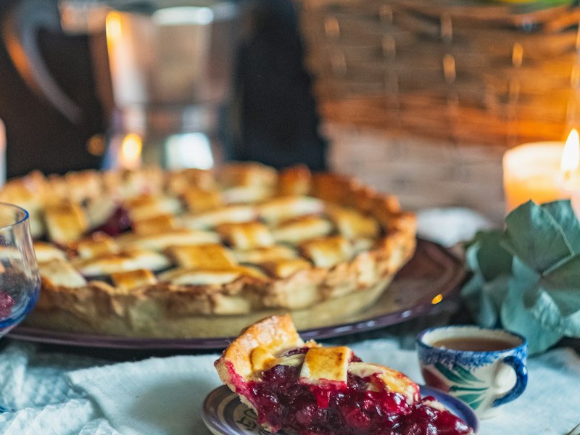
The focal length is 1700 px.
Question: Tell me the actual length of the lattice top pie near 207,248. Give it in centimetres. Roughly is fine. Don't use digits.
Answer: twenty-five centimetres

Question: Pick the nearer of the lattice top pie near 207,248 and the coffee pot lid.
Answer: the lattice top pie

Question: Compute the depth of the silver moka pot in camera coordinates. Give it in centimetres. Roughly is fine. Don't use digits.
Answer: one hundred thirty-seven centimetres

